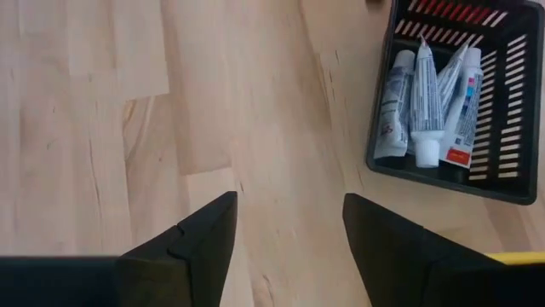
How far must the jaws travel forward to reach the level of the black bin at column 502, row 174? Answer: about 8.8 cm
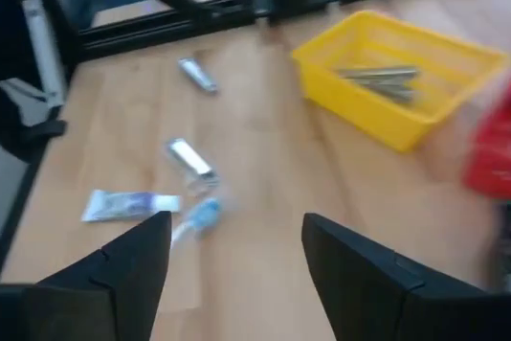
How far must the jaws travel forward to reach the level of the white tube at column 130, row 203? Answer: about 16.7 cm
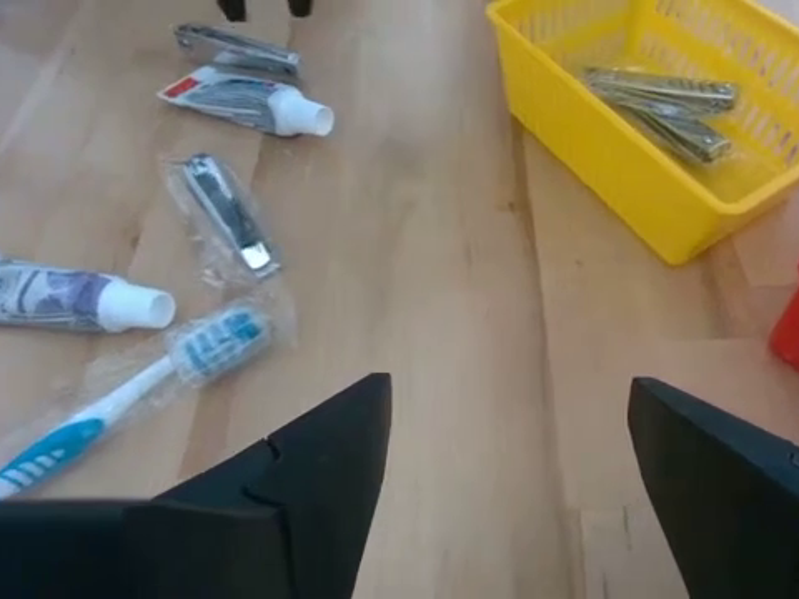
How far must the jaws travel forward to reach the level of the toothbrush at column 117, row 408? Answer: about 7.7 cm
